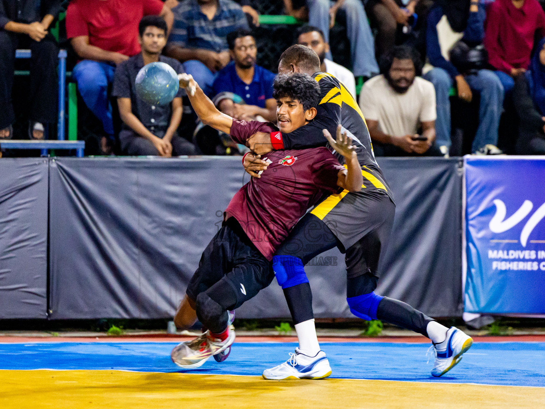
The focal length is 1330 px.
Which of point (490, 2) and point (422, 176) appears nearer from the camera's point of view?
point (422, 176)

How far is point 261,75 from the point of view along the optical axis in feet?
51.5

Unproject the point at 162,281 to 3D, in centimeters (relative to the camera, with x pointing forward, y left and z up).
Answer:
(1247, 103, -72)

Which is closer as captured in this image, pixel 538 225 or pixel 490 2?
pixel 538 225

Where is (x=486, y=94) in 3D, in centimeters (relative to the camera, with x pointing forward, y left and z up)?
(1623, -261, 134)

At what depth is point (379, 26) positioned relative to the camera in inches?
665

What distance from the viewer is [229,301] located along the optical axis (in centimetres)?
756

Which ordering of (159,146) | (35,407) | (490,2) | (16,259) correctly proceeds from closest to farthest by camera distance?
(35,407)
(16,259)
(159,146)
(490,2)

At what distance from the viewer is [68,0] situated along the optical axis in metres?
17.4

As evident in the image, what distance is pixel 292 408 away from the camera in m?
5.83

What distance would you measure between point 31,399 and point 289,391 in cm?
132

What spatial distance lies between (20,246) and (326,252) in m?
2.86

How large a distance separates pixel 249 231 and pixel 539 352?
11.8ft

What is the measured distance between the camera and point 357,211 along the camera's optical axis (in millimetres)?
7745

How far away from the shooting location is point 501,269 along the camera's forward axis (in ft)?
42.1

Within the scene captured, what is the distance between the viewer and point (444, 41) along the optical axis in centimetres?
1689

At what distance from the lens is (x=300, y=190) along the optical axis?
7898 mm

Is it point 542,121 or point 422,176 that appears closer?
point 422,176

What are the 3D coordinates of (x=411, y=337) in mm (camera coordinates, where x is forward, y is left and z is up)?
(12801, -1342, -1283)

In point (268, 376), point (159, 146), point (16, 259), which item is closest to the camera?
point (268, 376)

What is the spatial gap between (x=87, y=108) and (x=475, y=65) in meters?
4.91

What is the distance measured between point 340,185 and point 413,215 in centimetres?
541

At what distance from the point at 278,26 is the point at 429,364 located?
31.4 feet
